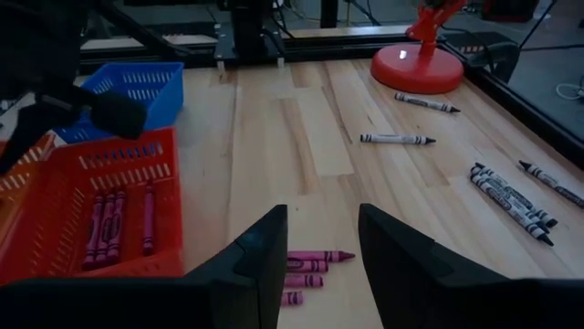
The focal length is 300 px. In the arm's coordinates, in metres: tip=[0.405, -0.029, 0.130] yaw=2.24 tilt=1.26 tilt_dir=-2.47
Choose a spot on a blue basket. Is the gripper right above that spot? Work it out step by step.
Blue basket: pixel (149, 81)
Where the gripper would land: below the picture
Gap right in the picture ~ -0.224 m
Gap up in the picture ~ 0.331 m
Picture right, in the arm's axes = (cos(yaw), sin(yaw)) = (cos(2.24), sin(2.24)) = (-0.620, 0.784)
Picture up, in the arm's axes = (-sin(yaw), cos(yaw)) = (-0.784, -0.620)
Move = gap right * picture right + gap up * picture up = -0.224 * (-0.620, 0.784) + 0.331 * (-0.784, -0.620) = (-0.121, -0.381) m
Goal = tip + move = (0.405, -0.029) + (-0.121, -0.381) = (0.284, -0.410) m
Distance to move = sqrt((-0.121)**2 + (-0.381)**2) = 0.400 m
Lined up (within 0.02 m)? 0.400 >= 0.02, so no
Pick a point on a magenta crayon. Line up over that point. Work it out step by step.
Magenta crayon: pixel (329, 256)
Where the gripper would land: below the picture
Gap right in the picture ~ 0.018 m
Gap up in the picture ~ 0.071 m
Picture right, in the arm's axes = (cos(yaw), sin(yaw)) = (cos(2.24), sin(2.24)) = (-0.620, 0.784)
Picture up, in the arm's axes = (-sin(yaw), cos(yaw)) = (-0.784, -0.620)
Move = gap right * picture right + gap up * picture up = 0.018 * (-0.620, 0.784) + 0.071 * (-0.784, -0.620) = (-0.067, -0.030) m
Goal = tip + move = (0.405, -0.029) + (-0.067, -0.030) = (0.338, -0.059) m
Distance to move = sqrt((-0.067)**2 + (-0.030)**2) = 0.073 m
Lined up to begin with (within 0.02 m)? 0.073 >= 0.02, so no
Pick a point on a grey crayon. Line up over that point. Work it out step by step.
Grey crayon: pixel (402, 97)
Where the gripper would land: below the picture
Gap right in the picture ~ 0.147 m
Gap up in the picture ~ 0.336 m
Picture right, in the arm's axes = (cos(yaw), sin(yaw)) = (cos(2.24), sin(2.24)) = (-0.620, 0.784)
Picture up, in the arm's axes = (-sin(yaw), cos(yaw)) = (-0.784, -0.620)
Move = gap right * picture right + gap up * picture up = 0.147 * (-0.620, 0.784) + 0.336 * (-0.784, -0.620) = (-0.355, -0.093) m
Goal = tip + move = (0.405, -0.029) + (-0.355, -0.093) = (0.050, -0.122) m
Distance to move = sqrt((-0.355)**2 + (-0.093)**2) = 0.367 m
Lined up to begin with (within 0.02 m)? 0.367 >= 0.02, so no
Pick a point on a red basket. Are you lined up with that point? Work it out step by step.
Red basket: pixel (88, 168)
Where the gripper would land: below the picture
Gap right in the picture ~ -0.214 m
Gap up in the picture ~ 0.146 m
Picture right, in the arm's axes = (cos(yaw), sin(yaw)) = (cos(2.24), sin(2.24)) = (-0.620, 0.784)
Picture up, in the arm's axes = (-sin(yaw), cos(yaw)) = (-0.784, -0.620)
Move = gap right * picture right + gap up * picture up = -0.214 * (-0.620, 0.784) + 0.146 * (-0.784, -0.620) = (0.018, -0.258) m
Goal = tip + move = (0.405, -0.029) + (0.018, -0.258) = (0.423, -0.287) m
Distance to move = sqrt(0.018**2 + (-0.258)**2) = 0.259 m
Lined up (within 0.02 m)? 0.259 >= 0.02, so no
